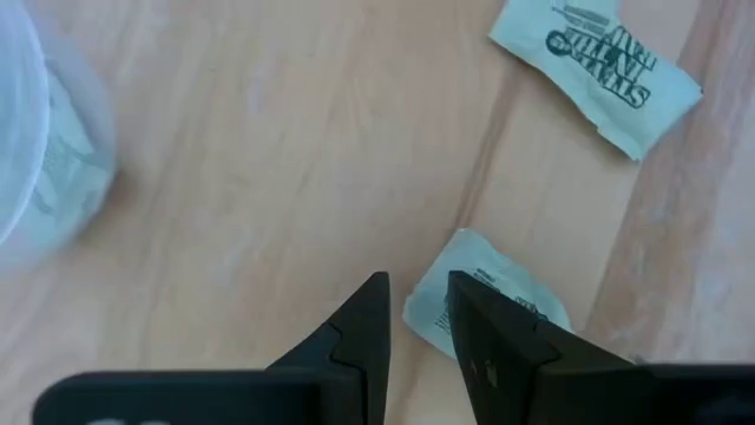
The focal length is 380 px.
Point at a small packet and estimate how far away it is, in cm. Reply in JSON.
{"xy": [632, 93], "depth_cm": 10.3}
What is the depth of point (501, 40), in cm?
10.8
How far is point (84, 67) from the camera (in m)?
0.115
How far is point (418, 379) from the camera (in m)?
0.109
